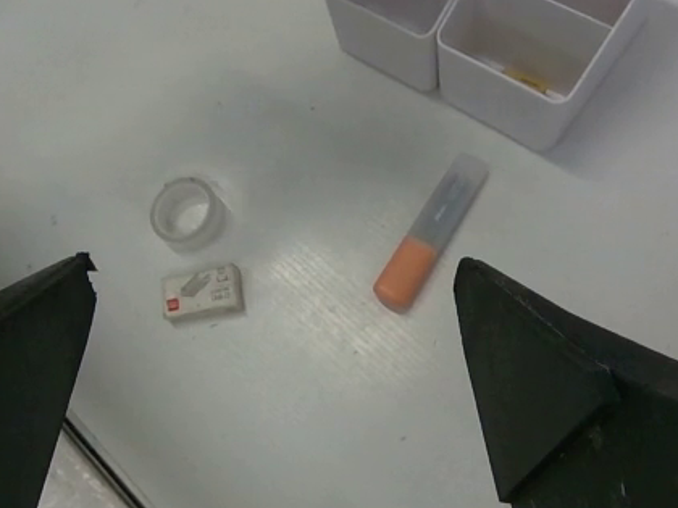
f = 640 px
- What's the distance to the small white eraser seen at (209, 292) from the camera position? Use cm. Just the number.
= 43.3
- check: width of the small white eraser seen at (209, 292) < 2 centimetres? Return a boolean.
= false
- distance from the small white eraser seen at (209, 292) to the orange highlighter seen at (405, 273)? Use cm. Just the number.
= 13.3
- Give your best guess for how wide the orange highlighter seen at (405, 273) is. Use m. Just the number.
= 0.025
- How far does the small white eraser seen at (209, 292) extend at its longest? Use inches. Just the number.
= 2.2
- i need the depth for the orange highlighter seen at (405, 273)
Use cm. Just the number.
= 41.0
